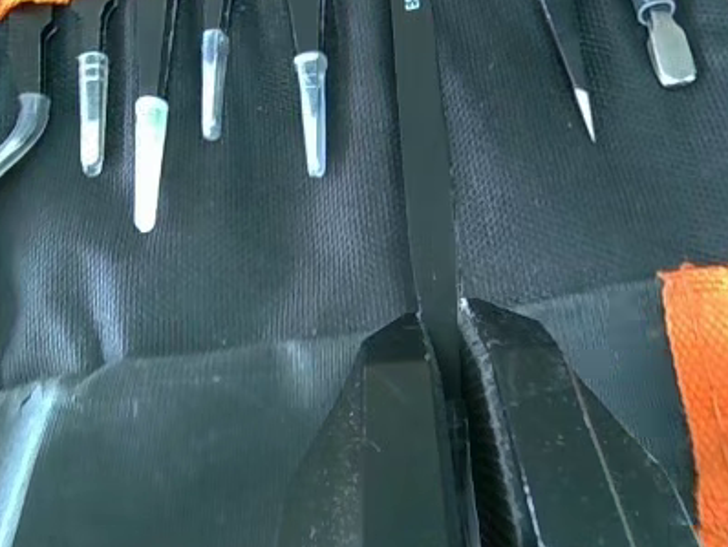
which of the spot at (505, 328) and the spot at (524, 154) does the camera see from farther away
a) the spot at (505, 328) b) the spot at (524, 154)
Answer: b)
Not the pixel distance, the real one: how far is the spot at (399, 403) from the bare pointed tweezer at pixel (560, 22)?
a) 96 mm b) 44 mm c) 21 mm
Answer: a)
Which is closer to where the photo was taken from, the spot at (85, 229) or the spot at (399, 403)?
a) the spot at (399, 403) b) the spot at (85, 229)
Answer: a)
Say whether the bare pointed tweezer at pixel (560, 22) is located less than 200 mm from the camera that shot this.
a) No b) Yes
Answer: b)
